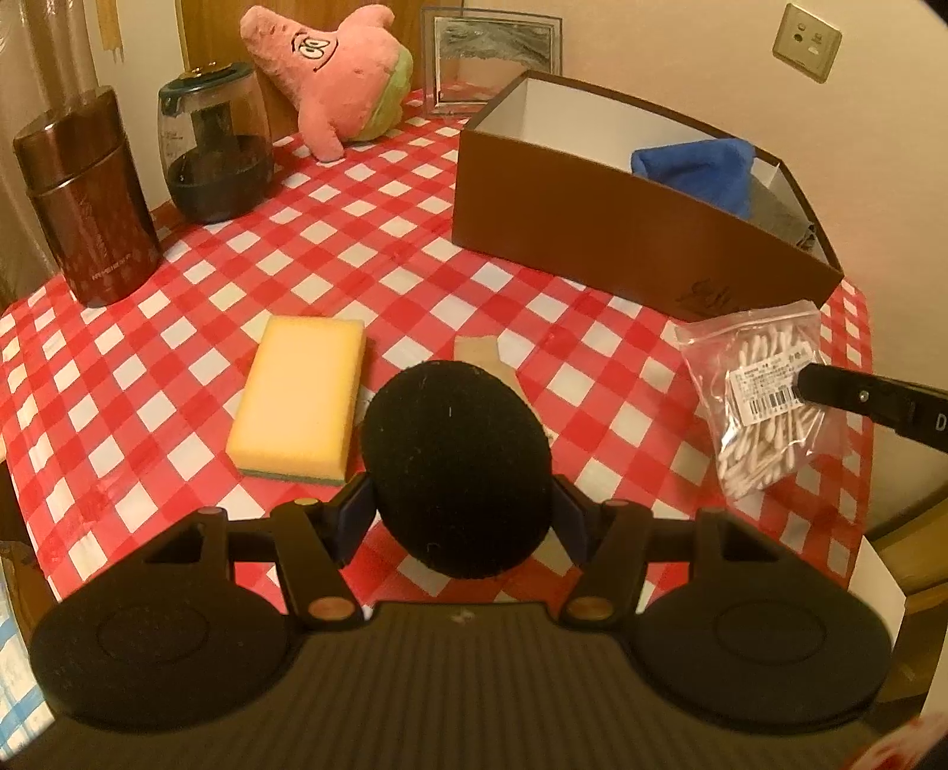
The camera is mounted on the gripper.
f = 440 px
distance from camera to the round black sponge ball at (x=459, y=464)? It's 13.9 cm away.
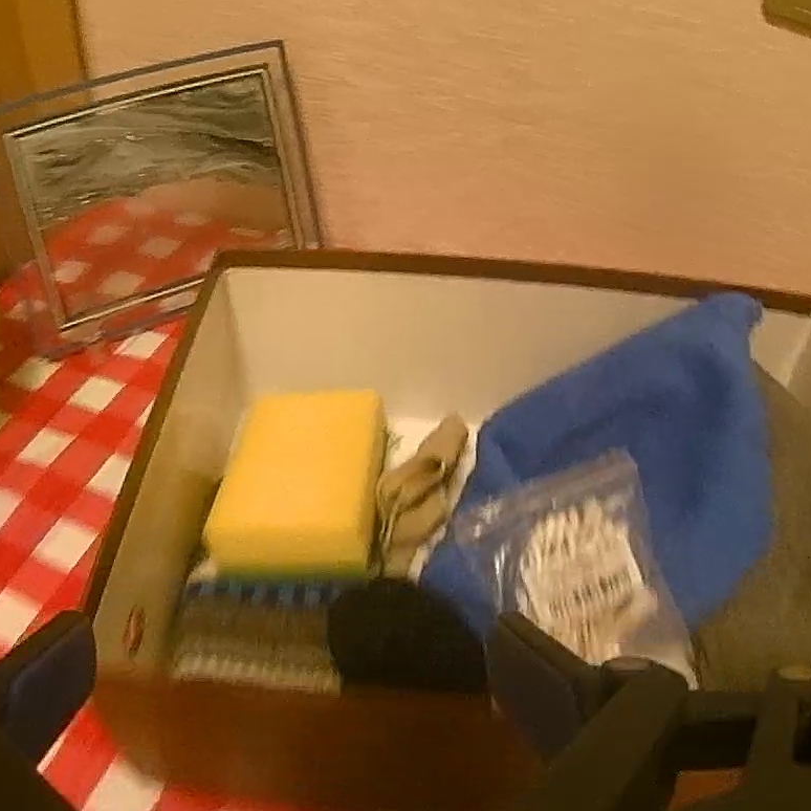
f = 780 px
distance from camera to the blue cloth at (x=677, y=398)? It's 34.6 cm away.
